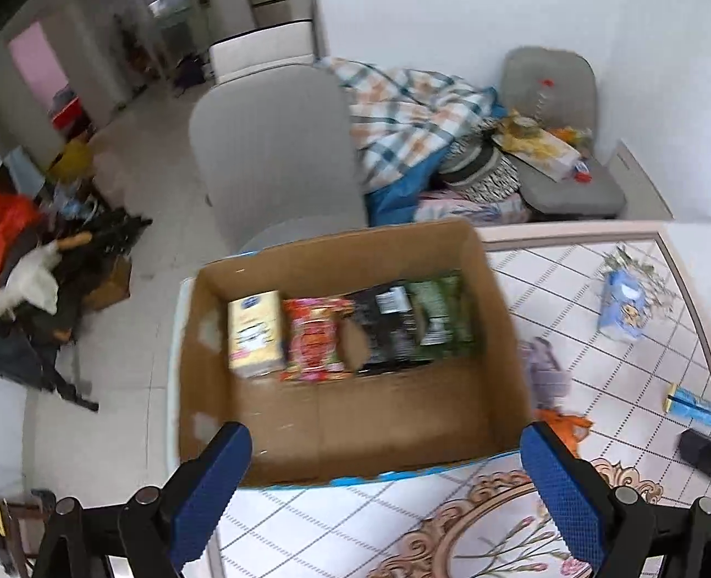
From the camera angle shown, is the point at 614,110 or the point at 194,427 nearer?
the point at 194,427

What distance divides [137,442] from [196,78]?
3316mm

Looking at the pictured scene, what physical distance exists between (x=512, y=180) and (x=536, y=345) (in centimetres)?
77.7

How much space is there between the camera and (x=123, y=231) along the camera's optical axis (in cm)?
149.9

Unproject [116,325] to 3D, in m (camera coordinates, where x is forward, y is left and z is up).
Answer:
(1.379, 1.204, -0.146)

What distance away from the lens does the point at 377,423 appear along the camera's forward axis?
35.6 cm

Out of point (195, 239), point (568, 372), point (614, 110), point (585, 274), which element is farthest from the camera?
point (195, 239)

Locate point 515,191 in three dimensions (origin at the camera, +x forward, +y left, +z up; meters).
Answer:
(0.950, -0.495, 0.319)

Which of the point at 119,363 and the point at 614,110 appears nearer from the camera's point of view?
the point at 614,110

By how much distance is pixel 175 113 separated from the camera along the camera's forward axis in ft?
8.103

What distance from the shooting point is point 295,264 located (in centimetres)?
39.5

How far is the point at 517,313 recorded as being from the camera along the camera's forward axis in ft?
1.338

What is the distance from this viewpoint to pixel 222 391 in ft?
1.254

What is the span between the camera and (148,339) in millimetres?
1311

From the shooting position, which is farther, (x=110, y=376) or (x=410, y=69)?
(x=110, y=376)

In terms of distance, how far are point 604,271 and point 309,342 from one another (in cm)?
44.9

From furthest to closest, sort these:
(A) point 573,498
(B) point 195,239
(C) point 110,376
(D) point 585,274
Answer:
(B) point 195,239 → (C) point 110,376 → (D) point 585,274 → (A) point 573,498

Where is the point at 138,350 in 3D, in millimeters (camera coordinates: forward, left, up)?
(1291, 994, -246)

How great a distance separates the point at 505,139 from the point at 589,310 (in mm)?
772

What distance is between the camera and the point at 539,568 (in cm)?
24.2

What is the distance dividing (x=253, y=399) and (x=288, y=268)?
16.6 cm

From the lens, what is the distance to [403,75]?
3.061 feet

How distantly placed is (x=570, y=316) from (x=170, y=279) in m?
1.592
